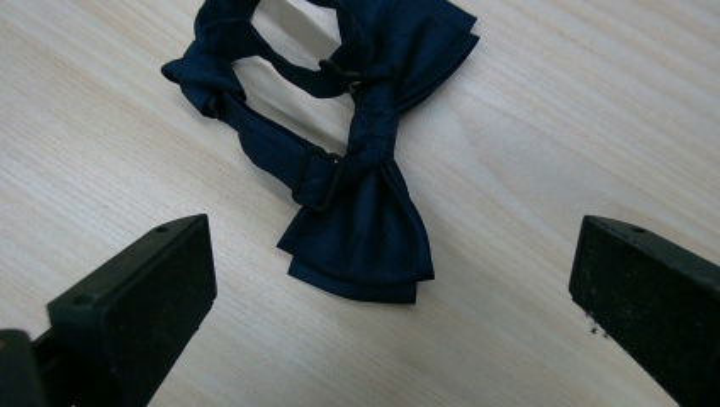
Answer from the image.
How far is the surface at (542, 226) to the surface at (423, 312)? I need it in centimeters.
approx 5.6 cm

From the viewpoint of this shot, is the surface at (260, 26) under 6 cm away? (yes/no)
no

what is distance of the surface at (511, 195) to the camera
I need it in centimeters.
Roughly 14.1 cm from the viewpoint.

